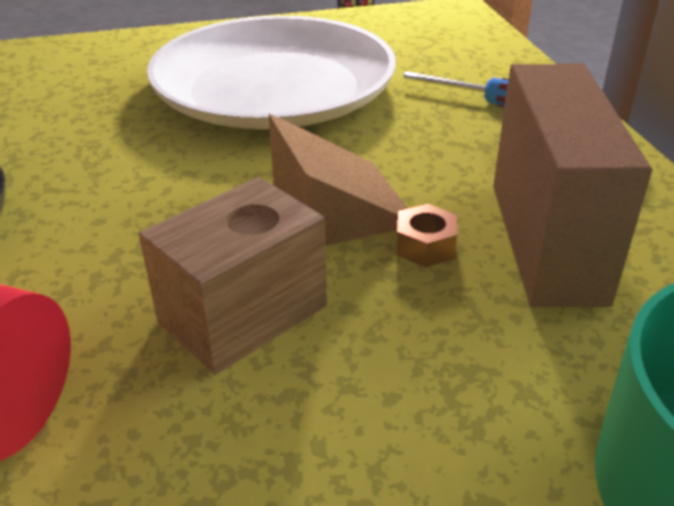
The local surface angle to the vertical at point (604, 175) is 2 degrees.
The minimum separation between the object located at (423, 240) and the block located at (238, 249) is 5.6 cm.
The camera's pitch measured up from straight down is 52 degrees.
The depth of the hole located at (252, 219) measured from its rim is 0.6 cm.
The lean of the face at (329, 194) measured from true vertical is 1 degree.
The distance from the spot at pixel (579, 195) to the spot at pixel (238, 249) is 15.5 cm.
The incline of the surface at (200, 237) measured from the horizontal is 0 degrees.
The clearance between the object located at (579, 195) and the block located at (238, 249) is 10.3 cm.
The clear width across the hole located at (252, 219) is 2.5 cm.
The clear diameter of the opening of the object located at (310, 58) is 17.9 cm.
